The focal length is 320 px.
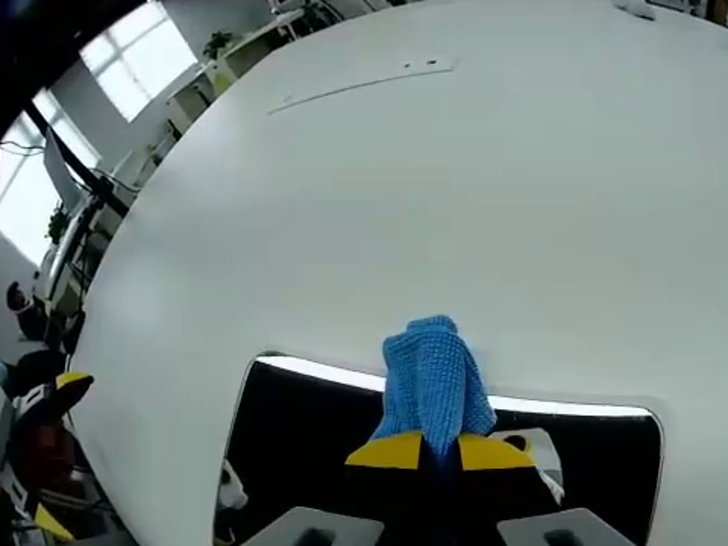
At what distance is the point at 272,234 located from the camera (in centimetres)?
26.3

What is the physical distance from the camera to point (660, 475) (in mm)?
68

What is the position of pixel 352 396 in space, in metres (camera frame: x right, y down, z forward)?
(-0.007, 0.062, 0.153)

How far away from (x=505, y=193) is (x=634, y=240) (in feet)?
0.290

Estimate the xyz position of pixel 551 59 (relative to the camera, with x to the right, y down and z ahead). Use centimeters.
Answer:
(20.8, -26.4, 27.0)

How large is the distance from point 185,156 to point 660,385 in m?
0.776

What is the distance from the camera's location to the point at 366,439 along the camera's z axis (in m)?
0.138

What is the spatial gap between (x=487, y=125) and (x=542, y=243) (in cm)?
13.3

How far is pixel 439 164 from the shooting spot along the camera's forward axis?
22.6 cm

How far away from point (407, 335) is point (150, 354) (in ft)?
0.924

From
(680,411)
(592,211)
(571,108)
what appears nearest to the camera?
(680,411)

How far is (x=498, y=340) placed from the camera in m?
0.141

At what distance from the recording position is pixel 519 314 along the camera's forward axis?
0.469 ft

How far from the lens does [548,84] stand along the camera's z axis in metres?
0.241

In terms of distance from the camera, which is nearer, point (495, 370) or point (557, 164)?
point (495, 370)

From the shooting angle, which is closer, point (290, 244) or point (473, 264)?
point (473, 264)

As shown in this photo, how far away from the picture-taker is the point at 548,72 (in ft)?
0.838

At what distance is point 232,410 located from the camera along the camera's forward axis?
186 mm

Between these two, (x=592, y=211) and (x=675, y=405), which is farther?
(x=592, y=211)

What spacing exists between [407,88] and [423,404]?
347mm

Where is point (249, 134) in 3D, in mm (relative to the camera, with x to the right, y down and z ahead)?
(-188, -217, 448)

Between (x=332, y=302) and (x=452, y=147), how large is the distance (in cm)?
15.1

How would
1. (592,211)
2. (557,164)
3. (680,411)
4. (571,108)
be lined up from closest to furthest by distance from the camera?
1. (680,411)
2. (592,211)
3. (557,164)
4. (571,108)
